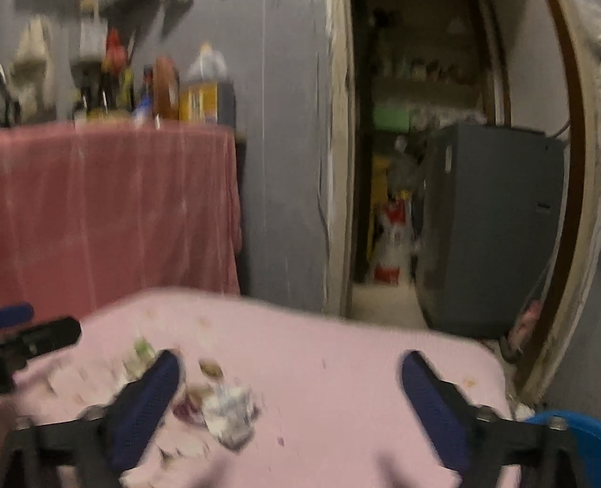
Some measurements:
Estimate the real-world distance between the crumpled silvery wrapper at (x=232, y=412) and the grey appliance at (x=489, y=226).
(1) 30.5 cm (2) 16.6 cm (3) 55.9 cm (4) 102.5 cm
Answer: (4) 102.5 cm
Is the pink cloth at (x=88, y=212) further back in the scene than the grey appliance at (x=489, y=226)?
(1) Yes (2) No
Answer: (2) No
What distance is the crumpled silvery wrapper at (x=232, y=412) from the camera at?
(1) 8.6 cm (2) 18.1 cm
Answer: (2) 18.1 cm
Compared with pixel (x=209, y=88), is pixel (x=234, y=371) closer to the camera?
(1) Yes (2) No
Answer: (1) Yes
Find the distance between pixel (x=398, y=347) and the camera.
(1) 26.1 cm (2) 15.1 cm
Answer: (1) 26.1 cm
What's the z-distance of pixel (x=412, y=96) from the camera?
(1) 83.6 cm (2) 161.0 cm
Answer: (2) 161.0 cm
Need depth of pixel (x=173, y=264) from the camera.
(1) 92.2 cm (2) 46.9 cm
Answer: (2) 46.9 cm
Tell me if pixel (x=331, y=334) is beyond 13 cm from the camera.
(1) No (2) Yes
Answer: (2) Yes
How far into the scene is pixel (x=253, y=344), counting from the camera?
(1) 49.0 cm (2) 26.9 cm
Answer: (2) 26.9 cm
